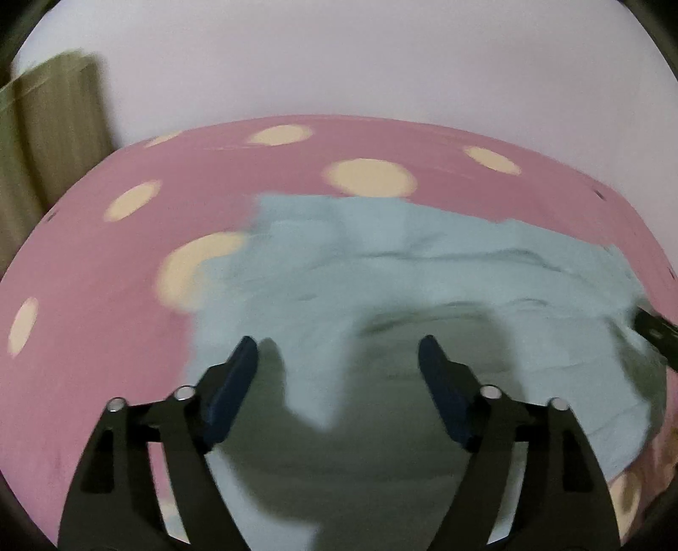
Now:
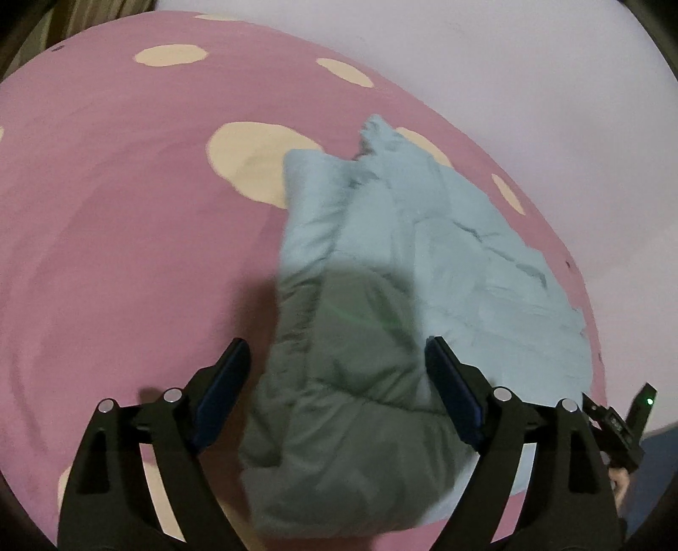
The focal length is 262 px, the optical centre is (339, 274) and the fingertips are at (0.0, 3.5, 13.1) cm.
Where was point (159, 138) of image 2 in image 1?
[128, 289]
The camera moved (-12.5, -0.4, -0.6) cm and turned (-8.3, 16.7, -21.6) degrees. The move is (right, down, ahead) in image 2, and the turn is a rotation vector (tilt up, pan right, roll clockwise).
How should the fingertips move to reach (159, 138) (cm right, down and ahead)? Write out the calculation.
Same point in image 1: (128, 289)
Lens distortion: too large to triangulate
Depth ~ 14.7 cm
Right of the camera ~ -14.0 cm
Down from the camera ~ -10.6 cm
From the fingertips = (right, down, depth) - fingertips = (-14.0, -10.6, 14.7) - (0.0, 3.5, 13.1) = (-14.0, -14.1, 1.6) cm
If I closed now, would that point be between the fingertips? no
